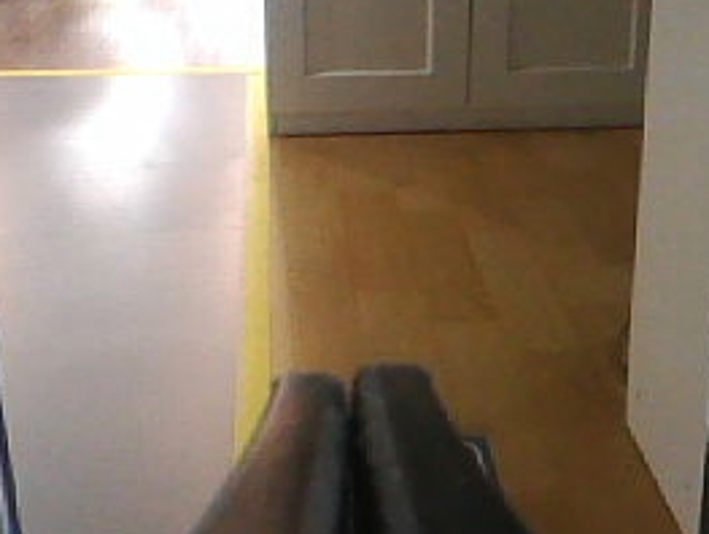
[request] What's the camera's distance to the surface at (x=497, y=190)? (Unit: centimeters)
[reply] Roughly 298.9 cm
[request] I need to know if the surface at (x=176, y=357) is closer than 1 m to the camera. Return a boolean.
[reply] False
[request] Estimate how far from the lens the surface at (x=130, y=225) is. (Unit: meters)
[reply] Roughly 2.834 m
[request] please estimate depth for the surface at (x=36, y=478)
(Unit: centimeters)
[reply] Roughly 196.5 cm
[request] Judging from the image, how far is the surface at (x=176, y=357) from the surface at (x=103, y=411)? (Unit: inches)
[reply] Roughly 7.7 in
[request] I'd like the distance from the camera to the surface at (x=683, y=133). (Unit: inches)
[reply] Roughly 67.7 in
